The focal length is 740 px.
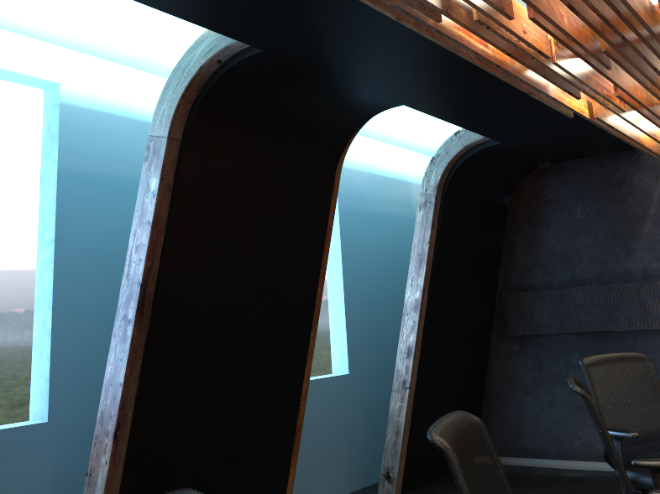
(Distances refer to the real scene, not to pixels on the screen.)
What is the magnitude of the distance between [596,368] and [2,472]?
3756 millimetres

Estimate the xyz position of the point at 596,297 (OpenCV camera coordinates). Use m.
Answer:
(2.70, 0.50, 7.65)

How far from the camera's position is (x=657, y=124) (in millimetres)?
5815

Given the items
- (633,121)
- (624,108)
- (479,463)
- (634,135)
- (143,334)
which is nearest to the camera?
(479,463)

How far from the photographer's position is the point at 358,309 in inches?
307

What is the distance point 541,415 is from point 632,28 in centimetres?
519

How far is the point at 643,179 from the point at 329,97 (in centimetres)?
406

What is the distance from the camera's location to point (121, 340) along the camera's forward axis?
438 centimetres

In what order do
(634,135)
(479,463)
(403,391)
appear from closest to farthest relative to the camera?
(479,463) → (634,135) → (403,391)

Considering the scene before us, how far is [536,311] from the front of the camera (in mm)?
8007

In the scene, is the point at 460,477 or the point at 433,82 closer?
the point at 460,477

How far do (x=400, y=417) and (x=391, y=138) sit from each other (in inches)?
122

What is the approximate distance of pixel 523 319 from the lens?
8.10 m

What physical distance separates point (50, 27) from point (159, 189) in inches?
58.9

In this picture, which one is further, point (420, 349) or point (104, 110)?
point (420, 349)

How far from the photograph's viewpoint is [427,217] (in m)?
6.97

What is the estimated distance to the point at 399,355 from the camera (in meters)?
7.10

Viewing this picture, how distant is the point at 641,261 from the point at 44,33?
5.86m

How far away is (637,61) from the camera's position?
14.1ft

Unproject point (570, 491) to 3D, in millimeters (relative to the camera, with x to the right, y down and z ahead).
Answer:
(2091, 2094, 6840)

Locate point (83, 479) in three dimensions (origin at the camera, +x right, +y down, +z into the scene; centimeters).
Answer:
(-158, 146, 504)

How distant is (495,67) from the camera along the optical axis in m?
4.27

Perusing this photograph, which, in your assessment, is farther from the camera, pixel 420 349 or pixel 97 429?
pixel 420 349
